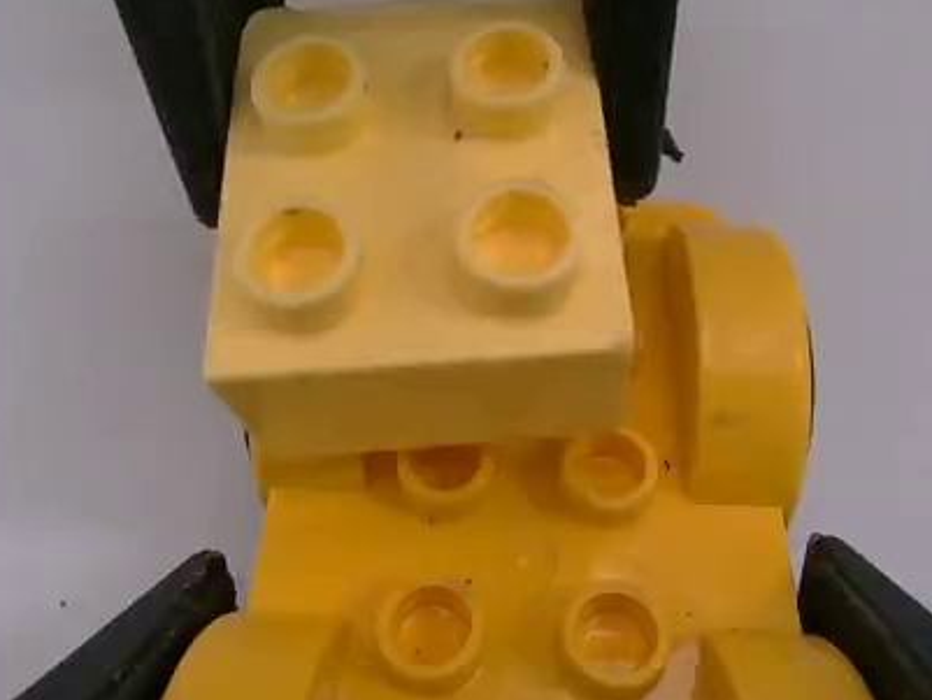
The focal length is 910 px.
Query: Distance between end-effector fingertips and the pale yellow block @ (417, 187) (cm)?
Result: Measured from the fingertips, the pale yellow block @ (417, 187) is 4.6 cm away.
